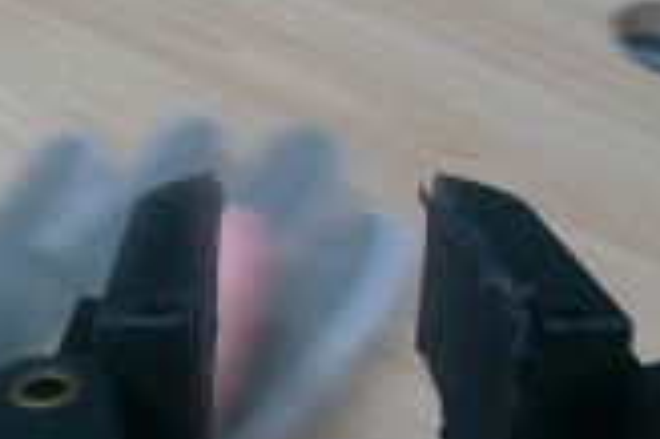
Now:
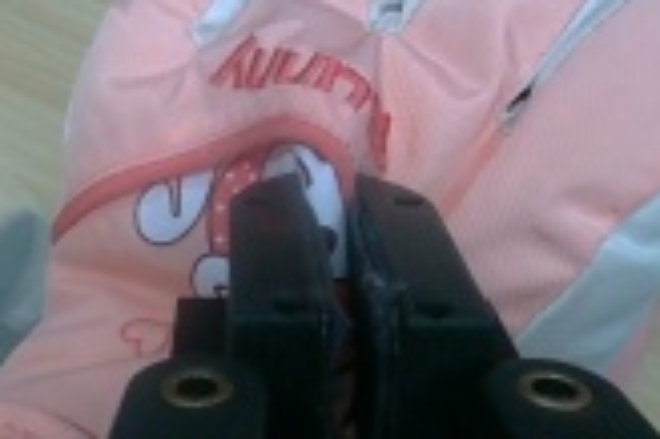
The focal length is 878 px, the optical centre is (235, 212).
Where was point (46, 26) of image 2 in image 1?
out of view
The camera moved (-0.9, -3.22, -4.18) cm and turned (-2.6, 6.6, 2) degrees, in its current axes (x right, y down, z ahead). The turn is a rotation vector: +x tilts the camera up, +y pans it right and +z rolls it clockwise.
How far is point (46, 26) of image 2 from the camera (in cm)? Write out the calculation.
Same point in image 1: out of view, so can't triangulate
Estimated depth ~ 38.2 cm
